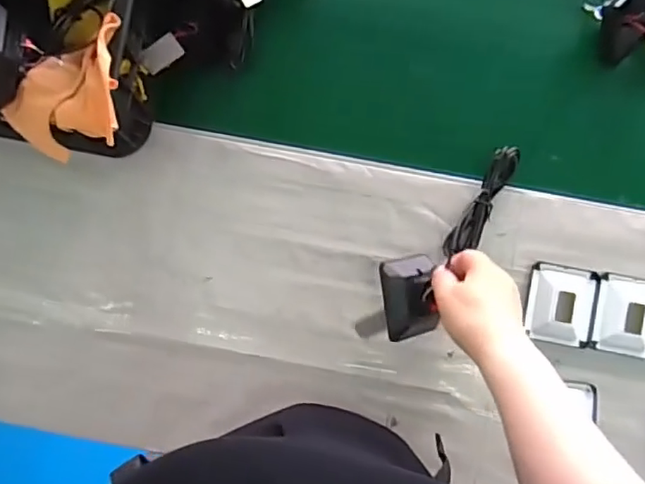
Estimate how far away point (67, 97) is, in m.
0.45
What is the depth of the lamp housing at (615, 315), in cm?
57.9
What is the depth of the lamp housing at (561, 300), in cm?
57.6
